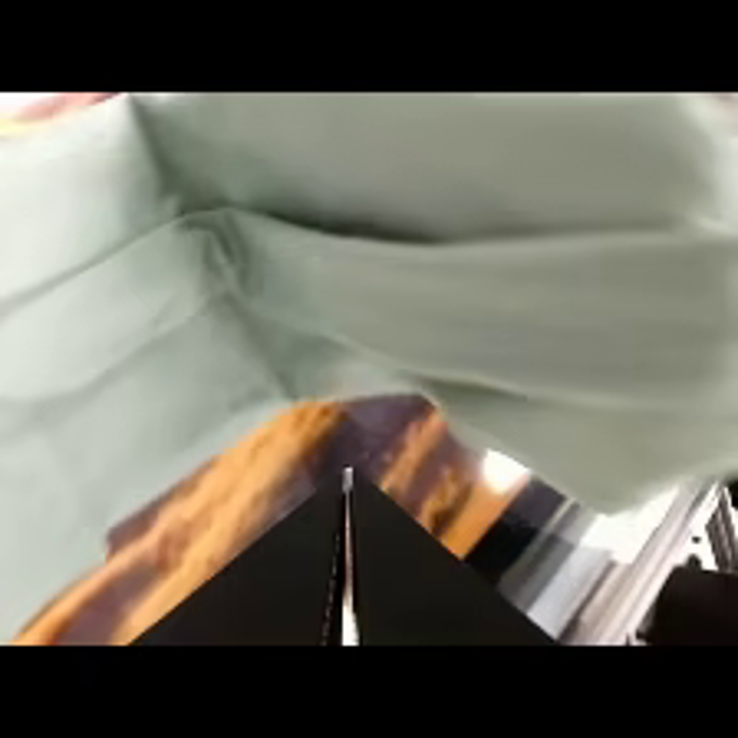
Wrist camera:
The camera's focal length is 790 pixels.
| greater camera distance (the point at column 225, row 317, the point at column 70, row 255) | the point at column 225, row 317 |
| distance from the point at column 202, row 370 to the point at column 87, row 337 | 60 millimetres |
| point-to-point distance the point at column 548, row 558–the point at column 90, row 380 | 415 millimetres |
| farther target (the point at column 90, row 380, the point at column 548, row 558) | the point at column 548, row 558 |
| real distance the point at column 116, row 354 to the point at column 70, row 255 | 47 millimetres |
